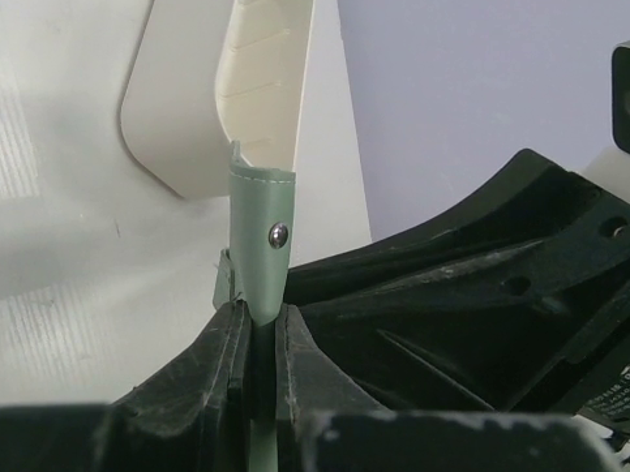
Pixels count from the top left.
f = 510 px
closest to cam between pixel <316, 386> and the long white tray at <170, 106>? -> It looks like pixel <316, 386> is nearer.
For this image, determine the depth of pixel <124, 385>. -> About 30.3 centimetres from the camera.
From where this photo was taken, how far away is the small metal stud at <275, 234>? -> That's 12.4 centimetres.
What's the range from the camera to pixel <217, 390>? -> Pixel <217, 390> sits about 8.0 centimetres away.
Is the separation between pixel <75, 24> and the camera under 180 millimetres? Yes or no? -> no
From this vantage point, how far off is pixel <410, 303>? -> Somewhere near 16.7 centimetres.
